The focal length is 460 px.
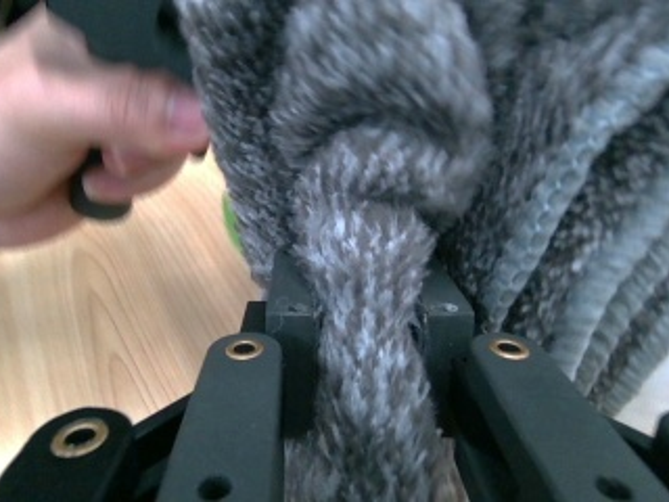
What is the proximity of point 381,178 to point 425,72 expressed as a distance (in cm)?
1.8

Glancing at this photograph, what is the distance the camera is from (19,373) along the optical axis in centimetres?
23.7

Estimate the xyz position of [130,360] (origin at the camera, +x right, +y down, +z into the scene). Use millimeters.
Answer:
(-108, 58, 234)

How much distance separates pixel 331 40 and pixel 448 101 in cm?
2.1

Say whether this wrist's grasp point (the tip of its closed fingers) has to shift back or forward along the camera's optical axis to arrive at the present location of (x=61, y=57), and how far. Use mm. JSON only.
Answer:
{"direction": "forward", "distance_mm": 19}

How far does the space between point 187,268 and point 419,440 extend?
0.728 feet

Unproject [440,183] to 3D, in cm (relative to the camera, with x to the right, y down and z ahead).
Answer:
(1.8, -1.2, 8.0)

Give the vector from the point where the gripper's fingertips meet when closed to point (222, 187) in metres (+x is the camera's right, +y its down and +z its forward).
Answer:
(-0.079, -0.050, 0.192)

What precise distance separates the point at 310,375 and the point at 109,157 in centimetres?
11.7

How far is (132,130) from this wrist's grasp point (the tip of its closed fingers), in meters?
0.076

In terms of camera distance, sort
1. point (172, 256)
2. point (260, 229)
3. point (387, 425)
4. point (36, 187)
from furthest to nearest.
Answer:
1. point (172, 256)
2. point (36, 187)
3. point (260, 229)
4. point (387, 425)

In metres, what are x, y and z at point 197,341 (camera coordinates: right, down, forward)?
(-0.072, 0.048, 0.237)

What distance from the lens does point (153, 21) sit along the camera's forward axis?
114 mm

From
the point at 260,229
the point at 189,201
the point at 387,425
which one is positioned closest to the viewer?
the point at 387,425

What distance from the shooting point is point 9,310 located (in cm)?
26.3

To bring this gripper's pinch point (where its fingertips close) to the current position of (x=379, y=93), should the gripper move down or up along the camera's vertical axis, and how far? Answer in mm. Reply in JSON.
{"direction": "up", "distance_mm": 32}

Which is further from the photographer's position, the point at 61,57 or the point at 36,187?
the point at 36,187

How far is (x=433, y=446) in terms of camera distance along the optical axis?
0.071m

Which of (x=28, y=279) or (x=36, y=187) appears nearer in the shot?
(x=36, y=187)

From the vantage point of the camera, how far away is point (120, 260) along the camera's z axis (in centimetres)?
27.7

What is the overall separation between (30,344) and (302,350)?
241 millimetres

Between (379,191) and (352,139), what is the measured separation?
0.010 meters

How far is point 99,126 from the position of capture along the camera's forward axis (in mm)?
129

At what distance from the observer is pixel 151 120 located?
4.93 inches

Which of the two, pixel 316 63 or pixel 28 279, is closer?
pixel 316 63

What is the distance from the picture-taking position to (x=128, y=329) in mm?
246

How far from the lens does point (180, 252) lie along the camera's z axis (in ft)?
0.903
